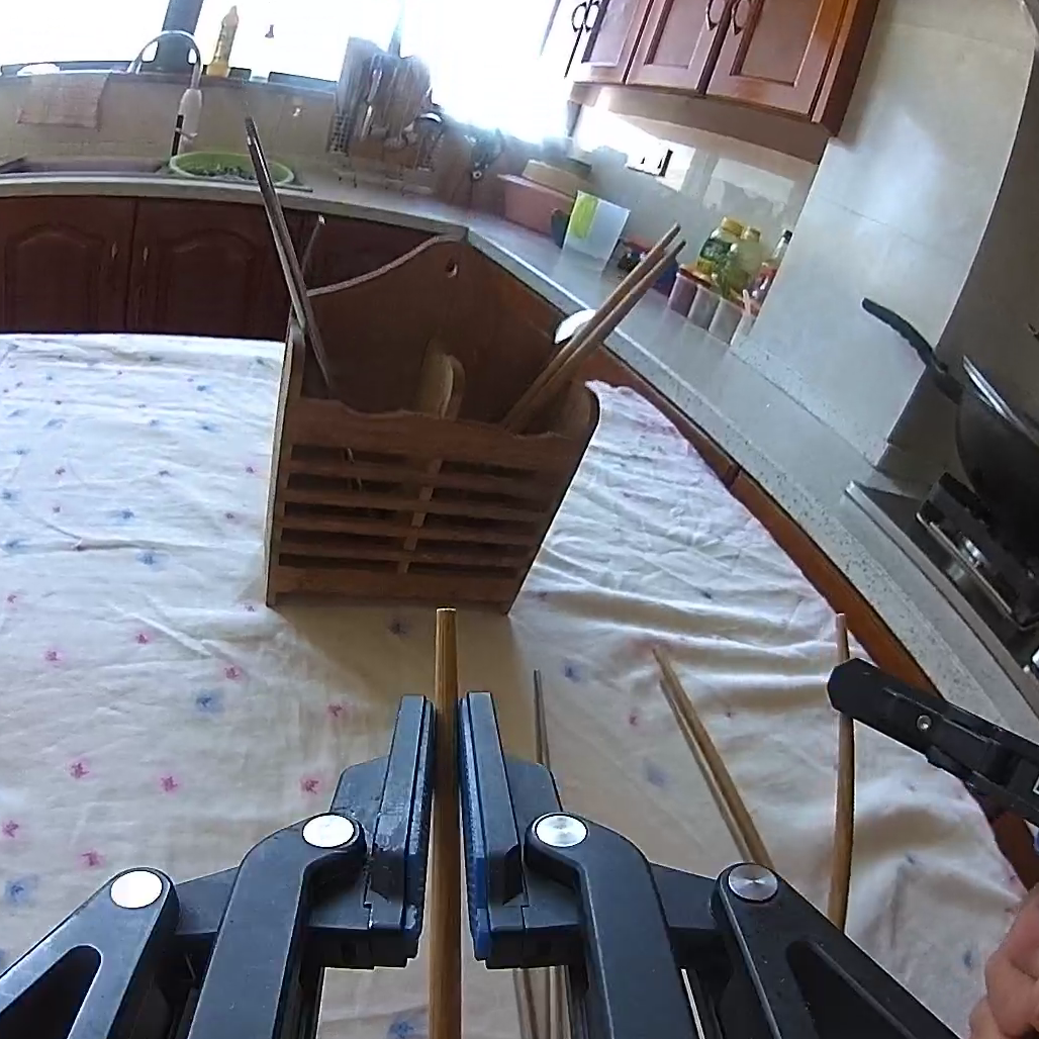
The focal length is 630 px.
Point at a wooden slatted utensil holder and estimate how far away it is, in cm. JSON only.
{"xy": [392, 503], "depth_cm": 29.4}
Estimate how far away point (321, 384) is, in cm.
26.8
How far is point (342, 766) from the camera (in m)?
0.254
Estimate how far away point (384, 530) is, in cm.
30.3
